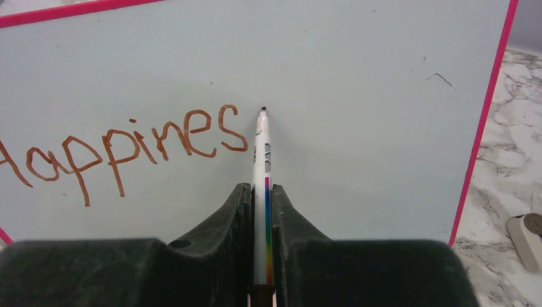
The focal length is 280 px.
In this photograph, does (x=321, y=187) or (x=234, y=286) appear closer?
(x=234, y=286)

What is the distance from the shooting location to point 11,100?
181 mm

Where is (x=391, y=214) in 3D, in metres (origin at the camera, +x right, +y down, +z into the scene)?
(0.116, 0.058, 0.271)

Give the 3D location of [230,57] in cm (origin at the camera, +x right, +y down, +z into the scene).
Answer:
(-2.8, -6.5, 18.4)

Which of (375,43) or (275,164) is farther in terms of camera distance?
(275,164)

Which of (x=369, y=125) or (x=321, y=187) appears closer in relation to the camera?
(x=369, y=125)

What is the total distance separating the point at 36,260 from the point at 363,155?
22.6 cm

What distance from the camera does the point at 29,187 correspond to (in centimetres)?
21.2

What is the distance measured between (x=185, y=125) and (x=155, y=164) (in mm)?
41

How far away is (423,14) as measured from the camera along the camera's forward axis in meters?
0.18

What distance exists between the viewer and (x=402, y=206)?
26.6 centimetres

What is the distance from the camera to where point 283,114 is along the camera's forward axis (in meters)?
0.21

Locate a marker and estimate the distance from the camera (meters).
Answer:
(262, 154), 0.158 meters

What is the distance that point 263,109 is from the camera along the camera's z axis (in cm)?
20.1

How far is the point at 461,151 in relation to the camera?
243mm

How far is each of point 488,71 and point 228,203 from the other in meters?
0.22

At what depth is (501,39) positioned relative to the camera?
19.9 cm

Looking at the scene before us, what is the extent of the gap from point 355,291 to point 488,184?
451 millimetres
